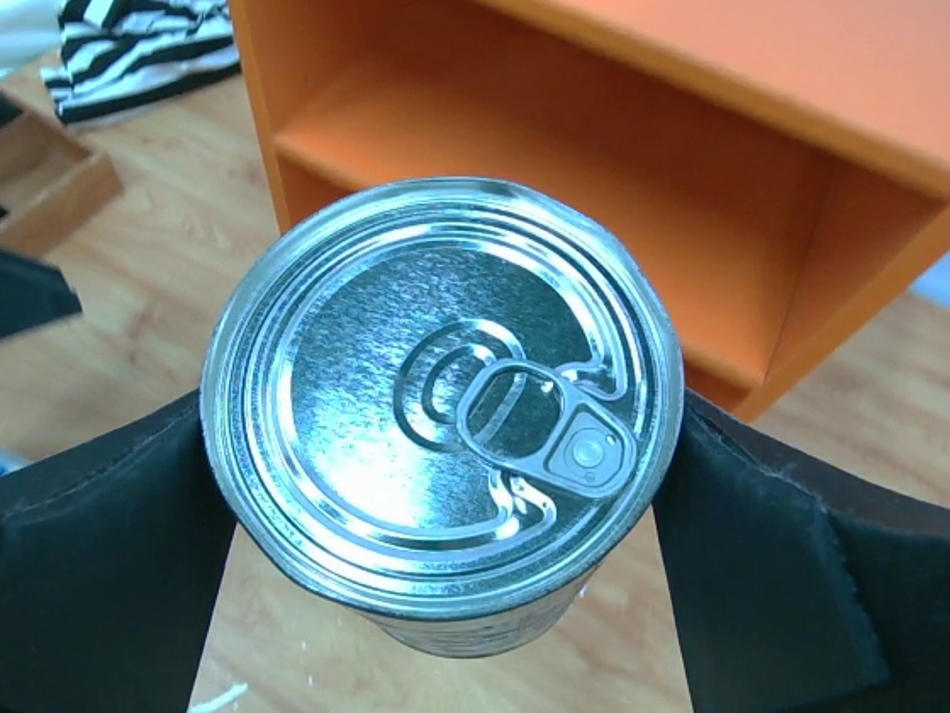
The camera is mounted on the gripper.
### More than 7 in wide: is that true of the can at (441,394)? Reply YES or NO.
NO

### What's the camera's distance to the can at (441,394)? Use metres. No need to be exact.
About 0.11 m

